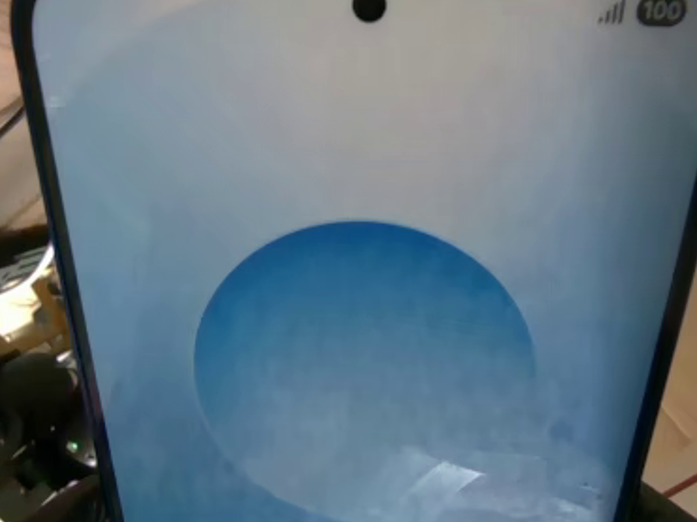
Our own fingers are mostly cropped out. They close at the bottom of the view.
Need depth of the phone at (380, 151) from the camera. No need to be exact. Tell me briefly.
The scene depth at the phone is 68 mm.
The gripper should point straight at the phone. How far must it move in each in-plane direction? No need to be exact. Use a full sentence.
To point right at the phone, I need to shift 2 mm to the right and 57 mm up.
